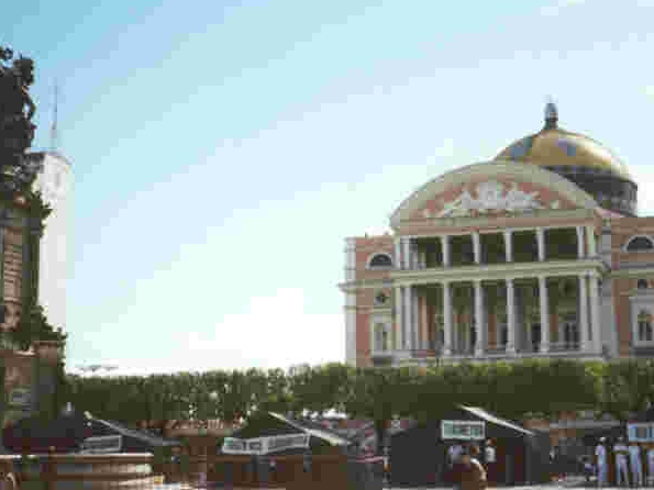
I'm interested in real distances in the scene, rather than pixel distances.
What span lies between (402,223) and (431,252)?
5.58 metres

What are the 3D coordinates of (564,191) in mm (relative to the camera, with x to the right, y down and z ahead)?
(16102, -3614, 66737)

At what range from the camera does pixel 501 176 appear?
2672 inches

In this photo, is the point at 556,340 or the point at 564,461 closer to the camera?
the point at 564,461

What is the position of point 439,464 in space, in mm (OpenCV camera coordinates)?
(3866, 7560, 33879)

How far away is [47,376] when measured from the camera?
21.2 meters

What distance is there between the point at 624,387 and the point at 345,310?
2903 centimetres

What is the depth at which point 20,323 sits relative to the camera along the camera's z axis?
822 inches

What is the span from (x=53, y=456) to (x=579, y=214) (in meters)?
54.5

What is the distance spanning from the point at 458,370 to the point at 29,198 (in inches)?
1196

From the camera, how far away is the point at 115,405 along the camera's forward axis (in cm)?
4814

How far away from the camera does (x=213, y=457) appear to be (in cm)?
1891

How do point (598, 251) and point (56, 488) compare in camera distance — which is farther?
point (598, 251)

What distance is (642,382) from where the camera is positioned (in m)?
47.8

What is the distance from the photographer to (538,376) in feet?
154

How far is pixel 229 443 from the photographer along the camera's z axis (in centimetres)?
3070

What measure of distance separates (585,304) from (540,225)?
6110 mm

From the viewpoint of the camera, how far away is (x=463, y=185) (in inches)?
2701

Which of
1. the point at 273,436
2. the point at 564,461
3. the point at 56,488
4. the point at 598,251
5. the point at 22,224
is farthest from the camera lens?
the point at 598,251

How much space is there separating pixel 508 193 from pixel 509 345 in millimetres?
10728

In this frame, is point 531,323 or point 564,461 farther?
point 531,323

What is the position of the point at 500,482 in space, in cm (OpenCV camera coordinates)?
(617, 846, 3489)

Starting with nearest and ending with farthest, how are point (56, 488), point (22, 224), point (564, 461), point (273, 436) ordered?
point (56, 488), point (22, 224), point (273, 436), point (564, 461)
